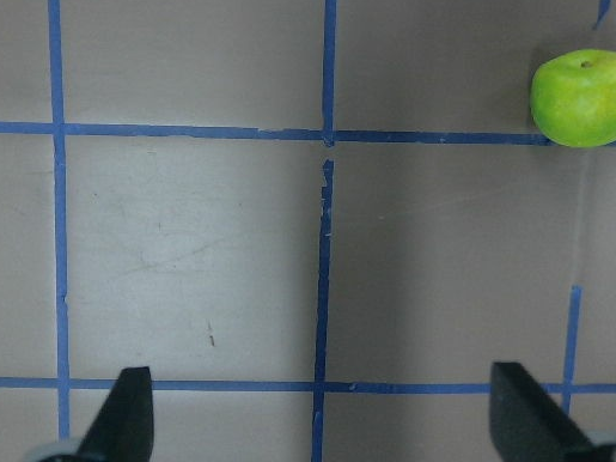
1. Figure out the three-component gripper-frame offset to the green apple. Answer in m. Digits only. Use signs: + is right and up and forward.
0.227, 0.089, 0.282
